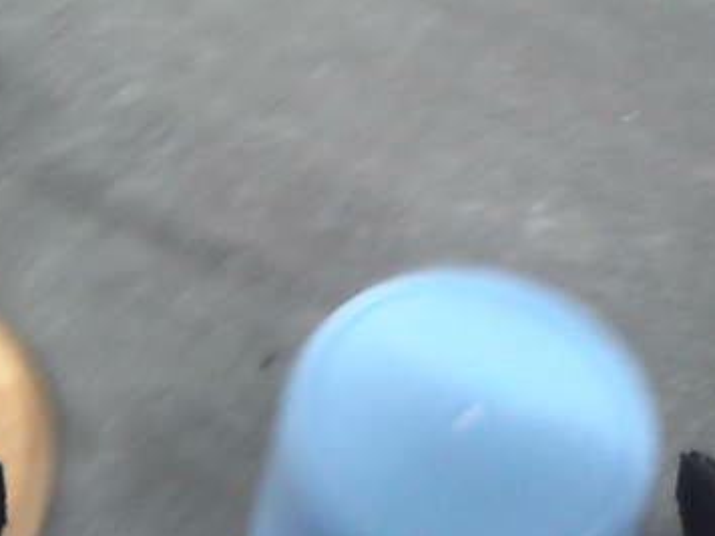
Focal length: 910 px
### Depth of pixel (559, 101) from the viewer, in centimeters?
Somewhere near 37.0cm.

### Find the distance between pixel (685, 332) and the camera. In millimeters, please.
About 293mm.

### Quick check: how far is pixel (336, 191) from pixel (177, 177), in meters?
About 0.058m apart.

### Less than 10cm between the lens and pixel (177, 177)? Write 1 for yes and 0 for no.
0

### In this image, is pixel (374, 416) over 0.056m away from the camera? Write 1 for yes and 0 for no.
1

